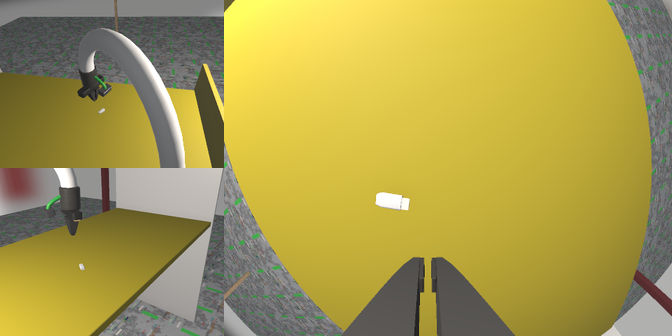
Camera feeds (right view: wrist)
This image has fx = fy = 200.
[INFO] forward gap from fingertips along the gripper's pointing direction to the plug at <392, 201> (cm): 11.9
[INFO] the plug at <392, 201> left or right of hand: left
